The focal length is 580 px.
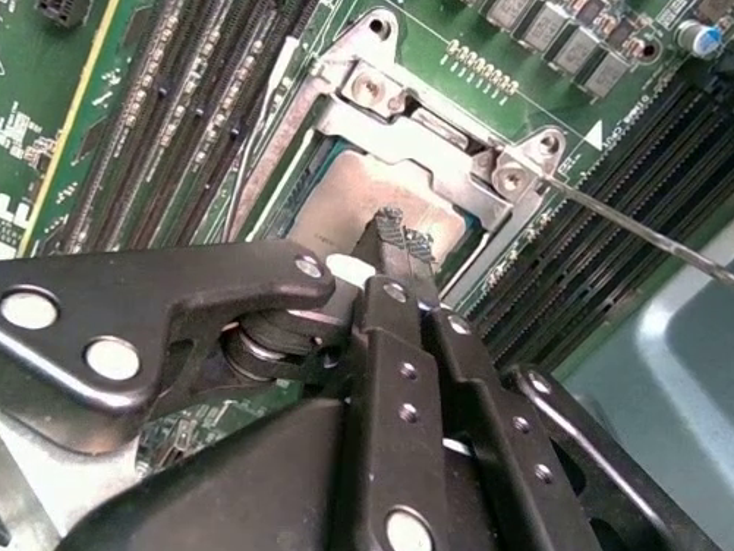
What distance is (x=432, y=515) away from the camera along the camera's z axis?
0.065m

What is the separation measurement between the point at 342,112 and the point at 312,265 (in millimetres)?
53

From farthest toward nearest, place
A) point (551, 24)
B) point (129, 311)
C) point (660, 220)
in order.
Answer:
point (660, 220) → point (551, 24) → point (129, 311)

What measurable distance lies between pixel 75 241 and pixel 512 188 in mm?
125

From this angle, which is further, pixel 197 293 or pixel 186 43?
pixel 186 43

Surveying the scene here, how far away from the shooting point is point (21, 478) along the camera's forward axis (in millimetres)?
61

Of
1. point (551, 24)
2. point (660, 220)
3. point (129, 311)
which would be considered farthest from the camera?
point (660, 220)

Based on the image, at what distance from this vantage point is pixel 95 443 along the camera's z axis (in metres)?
0.065

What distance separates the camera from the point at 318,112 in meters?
0.155

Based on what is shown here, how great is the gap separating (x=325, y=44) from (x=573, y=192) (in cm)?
7.2

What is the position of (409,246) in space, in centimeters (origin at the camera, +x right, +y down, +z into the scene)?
(1.1, -0.7, 15.2)

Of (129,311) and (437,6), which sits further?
(437,6)

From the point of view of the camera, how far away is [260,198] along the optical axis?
0.544ft

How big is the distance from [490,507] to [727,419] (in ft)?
0.347

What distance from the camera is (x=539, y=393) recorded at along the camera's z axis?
116 mm

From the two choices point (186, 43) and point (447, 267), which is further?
point (447, 267)

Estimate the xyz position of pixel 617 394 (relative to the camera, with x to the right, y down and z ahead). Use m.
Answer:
(0.079, 0.038, 0.185)

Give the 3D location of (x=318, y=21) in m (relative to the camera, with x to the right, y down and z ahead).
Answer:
(-0.012, -0.062, 0.144)

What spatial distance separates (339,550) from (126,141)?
0.422 ft

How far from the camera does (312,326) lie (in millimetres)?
109

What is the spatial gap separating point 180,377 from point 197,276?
1.8 cm

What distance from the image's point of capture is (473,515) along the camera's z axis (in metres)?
0.080

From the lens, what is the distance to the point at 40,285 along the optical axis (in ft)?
0.234
